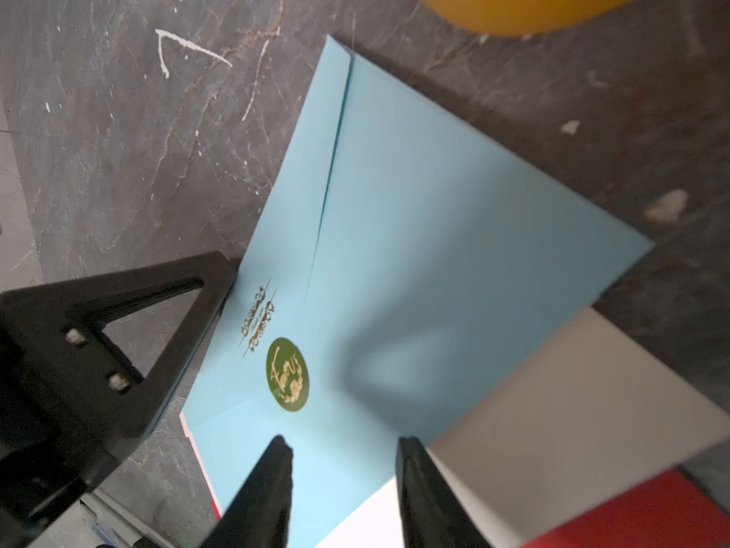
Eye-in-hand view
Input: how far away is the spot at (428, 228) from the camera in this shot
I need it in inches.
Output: 3.9 in.
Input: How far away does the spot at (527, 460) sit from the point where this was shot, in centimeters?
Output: 9.6 cm.
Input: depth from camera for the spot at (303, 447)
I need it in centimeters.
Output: 14.6 cm.
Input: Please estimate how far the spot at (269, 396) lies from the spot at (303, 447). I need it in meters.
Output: 0.029 m.
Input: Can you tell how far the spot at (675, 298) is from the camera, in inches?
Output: 3.0 in.
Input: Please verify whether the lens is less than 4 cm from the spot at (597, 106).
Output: Nope.
